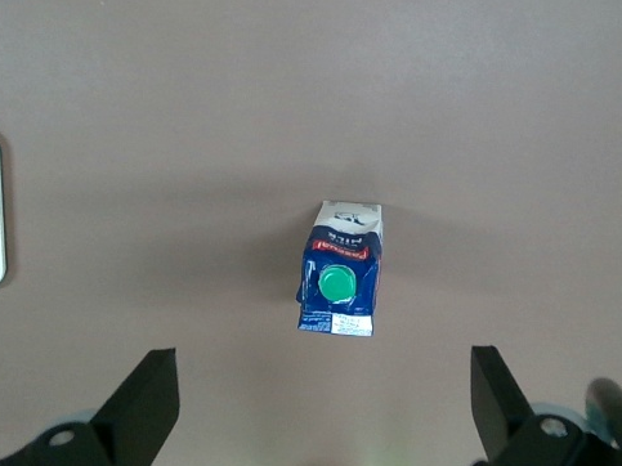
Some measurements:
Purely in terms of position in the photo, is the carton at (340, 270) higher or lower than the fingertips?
higher
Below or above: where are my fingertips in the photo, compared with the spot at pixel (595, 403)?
above
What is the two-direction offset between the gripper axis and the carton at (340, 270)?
left by 0.1 cm, down by 5.9 cm
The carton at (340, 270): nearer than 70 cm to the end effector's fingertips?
yes
